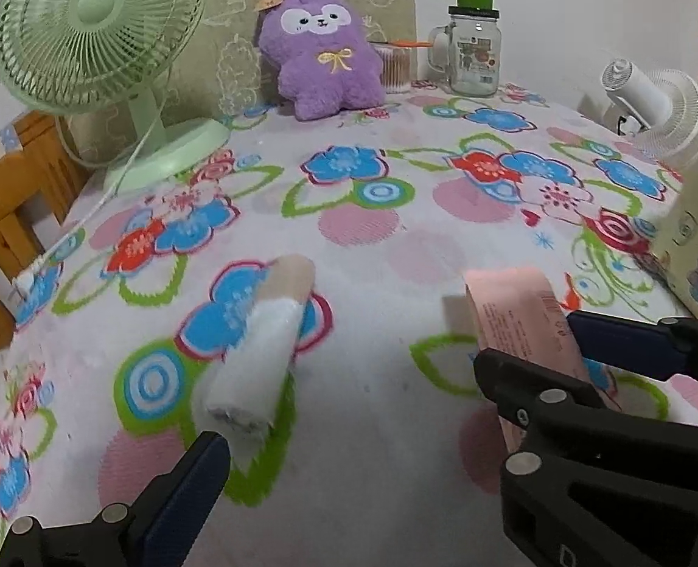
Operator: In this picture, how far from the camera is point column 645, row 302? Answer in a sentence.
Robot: From the lens, point column 645, row 302 is about 0.177 m away.
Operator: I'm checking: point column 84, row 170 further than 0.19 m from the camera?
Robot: Yes
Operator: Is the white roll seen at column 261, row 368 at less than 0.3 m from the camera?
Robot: Yes
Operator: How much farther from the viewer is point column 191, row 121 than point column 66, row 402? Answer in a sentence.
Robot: Point column 191, row 121 sits deeper in the scene than point column 66, row 402, by 0.284 m.
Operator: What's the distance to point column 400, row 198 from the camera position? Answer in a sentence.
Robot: In camera coordinates, point column 400, row 198 has a depth of 0.274 m.
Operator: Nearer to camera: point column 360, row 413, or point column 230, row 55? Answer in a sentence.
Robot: Looking at point column 360, row 413 and point column 230, row 55, what sits nearer the lens is point column 360, row 413.
